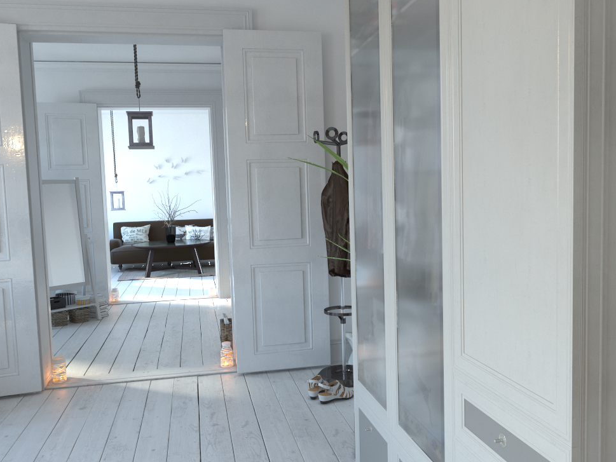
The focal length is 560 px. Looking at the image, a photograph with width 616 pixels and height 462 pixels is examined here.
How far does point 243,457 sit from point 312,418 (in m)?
0.55

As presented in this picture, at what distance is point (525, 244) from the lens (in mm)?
1141

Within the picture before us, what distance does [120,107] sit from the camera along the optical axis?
657cm

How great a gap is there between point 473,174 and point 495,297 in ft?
0.96

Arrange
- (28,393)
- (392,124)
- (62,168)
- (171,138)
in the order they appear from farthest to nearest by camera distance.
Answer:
(171,138) → (62,168) → (28,393) → (392,124)

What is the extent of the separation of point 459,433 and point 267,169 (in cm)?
266

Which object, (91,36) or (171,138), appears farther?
(171,138)

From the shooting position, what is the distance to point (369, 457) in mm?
2275

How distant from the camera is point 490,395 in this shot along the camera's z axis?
1.29m

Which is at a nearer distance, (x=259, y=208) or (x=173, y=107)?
(x=259, y=208)

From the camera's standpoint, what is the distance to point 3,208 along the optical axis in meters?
3.53

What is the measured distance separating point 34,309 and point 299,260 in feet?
5.77

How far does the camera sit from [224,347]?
4.06 m

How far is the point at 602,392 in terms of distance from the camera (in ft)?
3.36

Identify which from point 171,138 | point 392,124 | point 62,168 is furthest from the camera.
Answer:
point 171,138

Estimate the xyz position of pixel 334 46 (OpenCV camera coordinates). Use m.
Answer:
(0.19, -1.30, 3.98)

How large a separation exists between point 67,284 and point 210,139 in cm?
247

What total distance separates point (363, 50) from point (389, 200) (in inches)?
124

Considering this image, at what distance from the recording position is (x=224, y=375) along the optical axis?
3.92 metres

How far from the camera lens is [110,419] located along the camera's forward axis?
126 inches

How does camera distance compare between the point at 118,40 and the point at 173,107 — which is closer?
the point at 118,40

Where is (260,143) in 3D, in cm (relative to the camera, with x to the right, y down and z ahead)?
(-32, -59, 383)

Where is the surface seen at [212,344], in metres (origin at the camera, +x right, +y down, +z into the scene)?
(-0.81, 0.96, 4.76)
